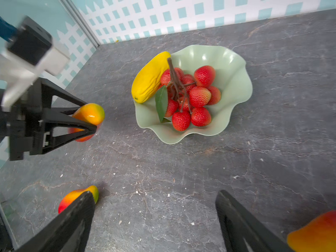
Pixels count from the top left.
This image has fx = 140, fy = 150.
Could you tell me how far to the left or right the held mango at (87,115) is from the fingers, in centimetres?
left: 11.4 cm
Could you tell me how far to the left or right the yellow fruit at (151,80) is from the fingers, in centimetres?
left: 1.1 cm
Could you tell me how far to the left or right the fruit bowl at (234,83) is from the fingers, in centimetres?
right: 14.6 cm
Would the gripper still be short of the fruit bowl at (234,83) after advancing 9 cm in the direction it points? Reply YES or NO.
YES
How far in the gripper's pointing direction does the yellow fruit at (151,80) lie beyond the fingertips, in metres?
0.235 m
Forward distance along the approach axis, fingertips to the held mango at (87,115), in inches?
6.0 in
